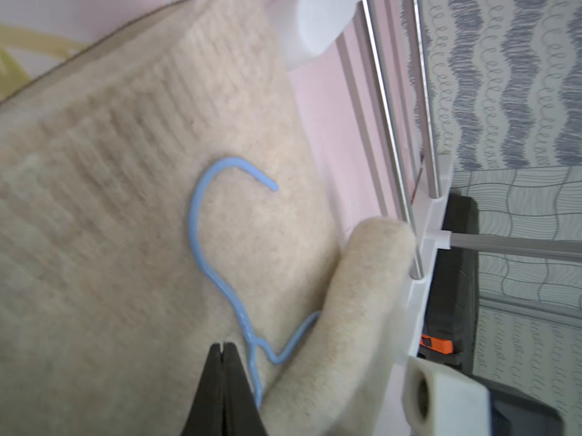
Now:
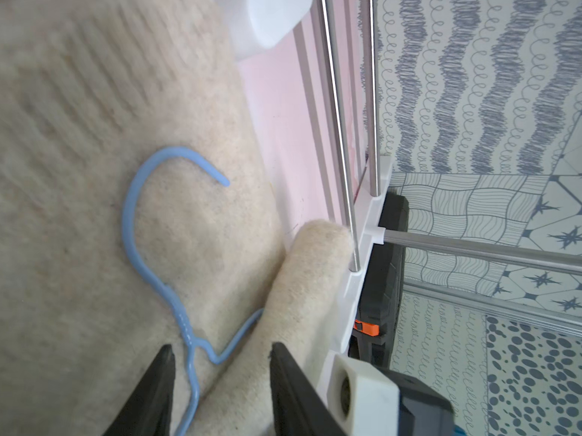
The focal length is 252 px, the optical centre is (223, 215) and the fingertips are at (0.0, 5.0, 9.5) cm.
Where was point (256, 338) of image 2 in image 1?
[319, 330]
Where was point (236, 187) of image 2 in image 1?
[291, 186]
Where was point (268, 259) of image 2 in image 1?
[324, 257]
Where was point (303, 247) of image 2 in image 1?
[360, 244]
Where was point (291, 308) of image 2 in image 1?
[353, 301]
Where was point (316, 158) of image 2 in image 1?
[365, 159]
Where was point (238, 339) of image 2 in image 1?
[298, 331]
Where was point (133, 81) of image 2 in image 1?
[206, 97]
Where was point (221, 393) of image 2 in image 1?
[289, 381]
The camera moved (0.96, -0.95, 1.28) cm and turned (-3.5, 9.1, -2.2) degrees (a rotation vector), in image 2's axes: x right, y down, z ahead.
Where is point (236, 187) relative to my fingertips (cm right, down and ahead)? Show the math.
Same point in image 1: (291, 186)
Lens distortion: small
Without the rotation = (291, 186) rotated by (3.5, -9.1, 2.2) degrees = (251, 173)
Parallax in x = 251 - 236 = 15 px
Pixels from centre = 251 - 223 = 28 px
Depth = (focal length · move right - pixels from centre · move ahead) / parallax = (252 · 0.96 - 28 · 1.28) / 15 = (241.92 - 35.84) / 15 = 206.08 / 15 = 13.7 cm
Right of the camera = (x - centre x) · depth / focal length = (236 - 223) · 13.7 / 252 = 0.7 cm
Down from the camera = (y - centre y) · depth / focal length = (187 - 215) · 13.7 / 252 = -1.5 cm
Offset = (right, down, depth) - fingertips = (0.7, -1.5, 13.7) - (0.0, 5.0, 9.5) = (0.7, -6.5, 4.2) cm
If I closed now, would that point be between the fingertips? no
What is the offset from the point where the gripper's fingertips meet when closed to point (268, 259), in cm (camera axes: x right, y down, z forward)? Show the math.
Same point in image 1: (324, 257)
Lens distortion: small
Without the rotation = (324, 257) rotated by (3.5, -9.1, 2.2) degrees = (278, 243)
Parallax in y = 243 - 259 = -16 px
Pixels from centre = 243 - 215 = 28 px
Depth = (focal length · move down - pixels from centre · move ahead) / parallax = (252 · (-0.95) - 28 · 1.28) / (-16) = (-239.4 - 35.84) / (-16) = -275.24 / (-16) = 17.2 cm
Right of the camera ≈ 3.1 cm
Down from the camera ≈ 2.8 cm
Offset = (right, down, depth) - fingertips = (3.1, 2.8, 17.2) - (0.0, 5.0, 9.5) = (3.1, -2.2, 7.7) cm
If I closed now, would that point be between the fingertips? no
